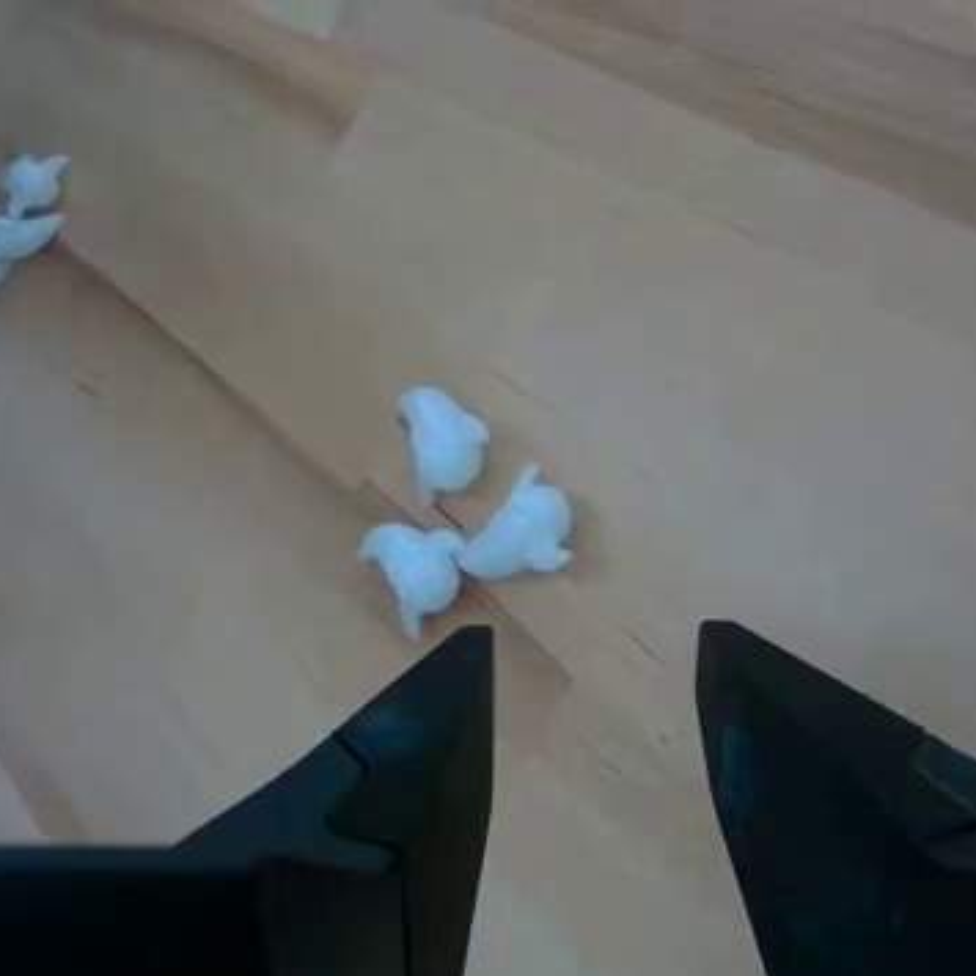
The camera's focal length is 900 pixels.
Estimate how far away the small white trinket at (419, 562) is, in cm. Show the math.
Actual size ≈ 2.2 cm
Opposite edges: (396, 525), (447, 607)
Apparent size = √((447 − 396)² + (607 − 525)²) = 97 px
Depth = focal length × actual size ÷ apparent size = 900 × 2.2 ÷ 97 = 20.4 cm
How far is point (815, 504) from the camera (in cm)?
16.2
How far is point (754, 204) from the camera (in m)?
0.177
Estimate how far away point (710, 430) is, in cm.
17.4
